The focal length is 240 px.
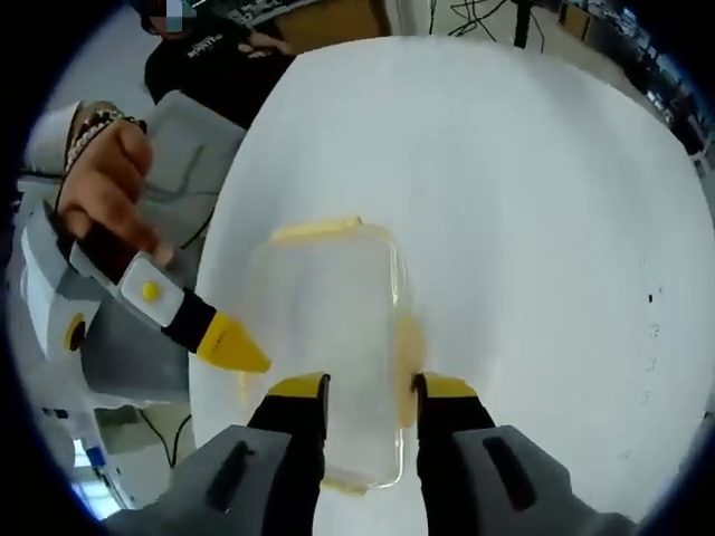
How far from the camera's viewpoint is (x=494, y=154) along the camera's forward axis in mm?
205

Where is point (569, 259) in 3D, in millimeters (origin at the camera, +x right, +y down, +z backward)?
(194, -12, -165)

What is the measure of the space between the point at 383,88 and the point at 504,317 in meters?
0.324

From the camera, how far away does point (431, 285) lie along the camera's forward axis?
19.5 centimetres

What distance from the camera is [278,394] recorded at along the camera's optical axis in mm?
83

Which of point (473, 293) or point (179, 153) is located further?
point (179, 153)

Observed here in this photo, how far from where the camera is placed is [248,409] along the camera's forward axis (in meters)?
0.206

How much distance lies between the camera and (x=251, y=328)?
0.223m

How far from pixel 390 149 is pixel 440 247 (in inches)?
4.90

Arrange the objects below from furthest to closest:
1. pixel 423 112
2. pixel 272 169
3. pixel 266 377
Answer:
pixel 272 169, pixel 423 112, pixel 266 377

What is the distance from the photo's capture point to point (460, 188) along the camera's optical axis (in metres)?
0.206

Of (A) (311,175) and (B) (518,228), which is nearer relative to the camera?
(B) (518,228)

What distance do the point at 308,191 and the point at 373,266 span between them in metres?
0.116

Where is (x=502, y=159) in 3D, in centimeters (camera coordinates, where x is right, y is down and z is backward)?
(14.4, -12.1, -20.1)

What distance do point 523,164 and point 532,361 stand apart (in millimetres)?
198

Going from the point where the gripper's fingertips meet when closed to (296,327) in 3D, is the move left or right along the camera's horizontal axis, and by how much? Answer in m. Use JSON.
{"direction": "left", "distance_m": 0.077}

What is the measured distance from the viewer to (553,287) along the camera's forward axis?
0.165 m

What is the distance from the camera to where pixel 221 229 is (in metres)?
0.267

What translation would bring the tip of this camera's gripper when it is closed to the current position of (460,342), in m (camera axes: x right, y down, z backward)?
(0.066, 0.003, -0.051)

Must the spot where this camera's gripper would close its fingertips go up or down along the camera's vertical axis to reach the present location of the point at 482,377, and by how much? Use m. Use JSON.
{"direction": "down", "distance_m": 0.034}

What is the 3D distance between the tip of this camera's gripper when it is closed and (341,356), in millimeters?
73

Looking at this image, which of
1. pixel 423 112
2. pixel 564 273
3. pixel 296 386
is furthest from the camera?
pixel 423 112

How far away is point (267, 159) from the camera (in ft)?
0.901

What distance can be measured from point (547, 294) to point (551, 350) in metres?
0.051

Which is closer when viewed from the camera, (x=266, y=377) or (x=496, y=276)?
(x=496, y=276)

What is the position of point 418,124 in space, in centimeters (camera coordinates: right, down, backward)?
(6.0, -17.3, -23.4)

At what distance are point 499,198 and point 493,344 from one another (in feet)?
0.446
